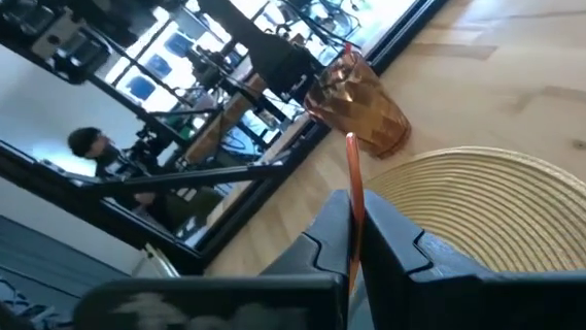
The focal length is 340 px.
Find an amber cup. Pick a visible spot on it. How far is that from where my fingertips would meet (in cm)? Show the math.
Where the fingertips would meet: at (360, 207), depth ≈ 10.9 cm
Amber cup: at (348, 101), depth ≈ 36.0 cm
Ahead = object depth - fingertip depth = 36.0 - 10.9 = 25.1 cm
Right of the fingertips ≈ 1.1 cm
Down from the fingertips ≈ -7.1 cm
Distance = √(ahead² + right² + down²) = √(25.1² + 1.1² + (-7.1)²) = 26.1 cm
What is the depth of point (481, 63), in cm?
39.1
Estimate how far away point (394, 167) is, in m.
0.38
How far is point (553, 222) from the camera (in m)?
0.22
